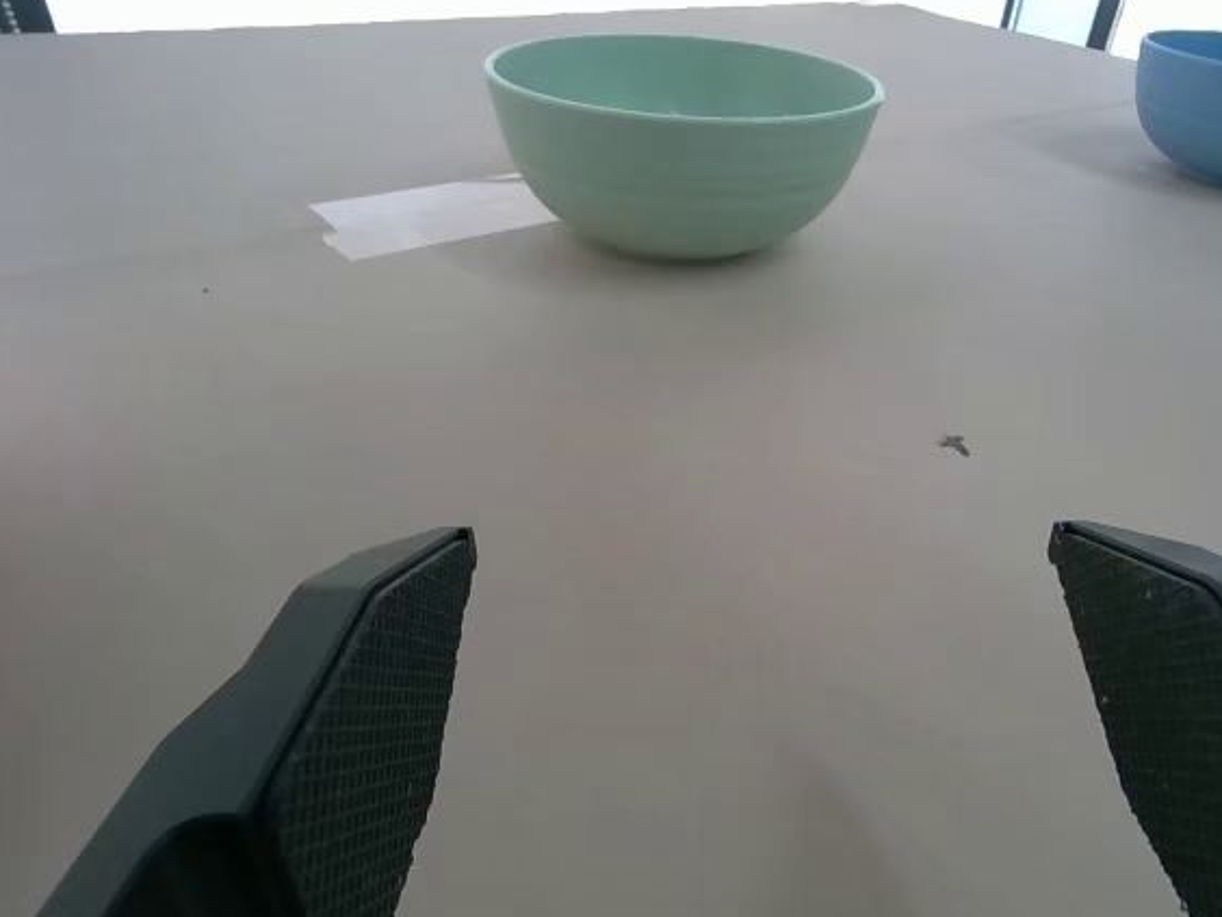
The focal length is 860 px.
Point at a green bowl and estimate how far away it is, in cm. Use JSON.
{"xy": [683, 139], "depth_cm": 24.8}
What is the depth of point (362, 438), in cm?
21.5
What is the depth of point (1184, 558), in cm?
8.3
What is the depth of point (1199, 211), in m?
0.402
